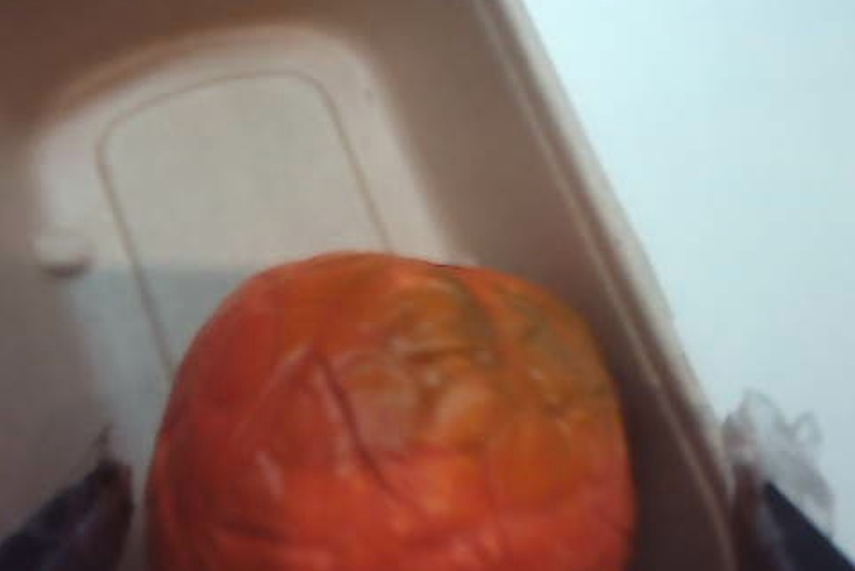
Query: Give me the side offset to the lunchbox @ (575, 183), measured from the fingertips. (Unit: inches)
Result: right: 0.9 in
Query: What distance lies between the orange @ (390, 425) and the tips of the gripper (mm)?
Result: around 9 mm
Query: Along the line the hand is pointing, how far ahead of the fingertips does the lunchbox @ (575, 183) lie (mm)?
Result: around 60 mm
